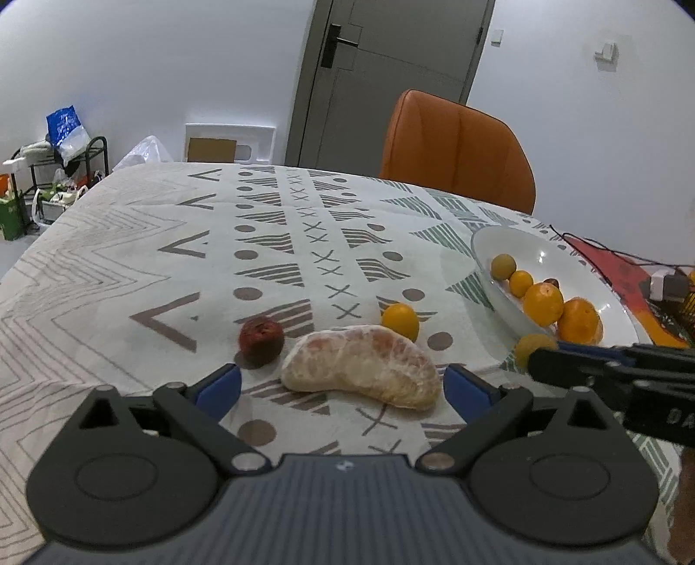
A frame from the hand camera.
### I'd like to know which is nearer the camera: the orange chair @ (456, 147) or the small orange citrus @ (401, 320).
The small orange citrus.

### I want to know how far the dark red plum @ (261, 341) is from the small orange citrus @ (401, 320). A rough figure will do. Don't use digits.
Nine centimetres.

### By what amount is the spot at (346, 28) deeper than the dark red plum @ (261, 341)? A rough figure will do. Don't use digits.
Ninety-nine centimetres.

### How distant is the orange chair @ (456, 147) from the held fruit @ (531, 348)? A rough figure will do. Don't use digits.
Sixty-nine centimetres.

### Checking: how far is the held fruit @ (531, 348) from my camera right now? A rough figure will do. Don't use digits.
Fifteen centimetres.

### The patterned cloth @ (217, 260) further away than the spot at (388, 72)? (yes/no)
No.

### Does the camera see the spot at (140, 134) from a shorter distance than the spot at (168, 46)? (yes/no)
No.

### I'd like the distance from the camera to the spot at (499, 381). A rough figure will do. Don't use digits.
Nineteen centimetres.

